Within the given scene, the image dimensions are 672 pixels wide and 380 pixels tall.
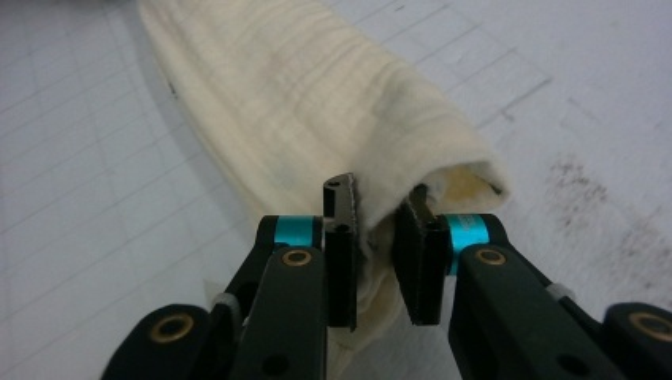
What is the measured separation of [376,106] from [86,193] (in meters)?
0.12

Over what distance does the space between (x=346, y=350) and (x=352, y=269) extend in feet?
0.08

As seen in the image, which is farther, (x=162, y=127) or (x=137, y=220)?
(x=162, y=127)

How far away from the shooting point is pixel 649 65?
0.405ft

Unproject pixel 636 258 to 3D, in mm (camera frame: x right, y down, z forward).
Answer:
(86, 19, 97)

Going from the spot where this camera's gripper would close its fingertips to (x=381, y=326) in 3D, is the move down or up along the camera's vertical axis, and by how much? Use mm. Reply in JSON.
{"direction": "down", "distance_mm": 26}

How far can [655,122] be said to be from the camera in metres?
0.11

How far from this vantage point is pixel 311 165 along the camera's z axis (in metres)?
0.12

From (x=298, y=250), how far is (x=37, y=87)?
20.2 centimetres

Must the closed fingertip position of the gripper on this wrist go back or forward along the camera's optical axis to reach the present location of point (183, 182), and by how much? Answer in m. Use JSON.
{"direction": "forward", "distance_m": 0.023}

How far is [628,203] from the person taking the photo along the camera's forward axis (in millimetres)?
104

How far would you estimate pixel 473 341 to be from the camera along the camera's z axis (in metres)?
0.06

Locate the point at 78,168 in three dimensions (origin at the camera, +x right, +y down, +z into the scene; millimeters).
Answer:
(-114, -10, 151)

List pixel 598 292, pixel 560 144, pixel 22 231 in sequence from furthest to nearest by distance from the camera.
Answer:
pixel 22 231, pixel 560 144, pixel 598 292

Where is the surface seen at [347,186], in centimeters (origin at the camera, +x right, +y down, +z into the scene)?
(0.4, -0.1, 9.4)

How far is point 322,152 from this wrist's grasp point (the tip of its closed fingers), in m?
0.03

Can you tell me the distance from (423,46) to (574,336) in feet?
0.42

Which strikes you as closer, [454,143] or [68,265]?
[454,143]

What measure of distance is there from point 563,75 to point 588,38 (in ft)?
0.07

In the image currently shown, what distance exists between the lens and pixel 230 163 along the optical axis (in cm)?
12.3

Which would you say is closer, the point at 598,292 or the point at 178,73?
the point at 598,292

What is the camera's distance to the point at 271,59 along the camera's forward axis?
0.502 ft

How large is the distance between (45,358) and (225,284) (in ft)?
0.21

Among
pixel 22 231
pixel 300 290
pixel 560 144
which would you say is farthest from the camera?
pixel 22 231

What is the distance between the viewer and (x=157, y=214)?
0.430 feet

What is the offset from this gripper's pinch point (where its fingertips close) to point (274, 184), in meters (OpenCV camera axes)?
(-0.029, -0.010, 0.002)

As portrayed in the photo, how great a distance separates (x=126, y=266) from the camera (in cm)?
12.3
